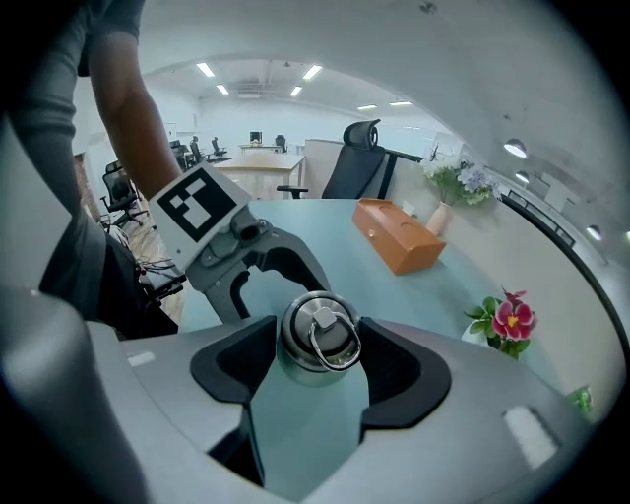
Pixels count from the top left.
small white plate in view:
false
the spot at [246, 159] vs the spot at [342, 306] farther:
spot at [246, 159]
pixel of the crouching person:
no crouching person visible
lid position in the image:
[318, 335]
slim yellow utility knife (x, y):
not in this picture
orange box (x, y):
[400, 233]
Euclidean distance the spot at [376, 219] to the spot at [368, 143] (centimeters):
52.2
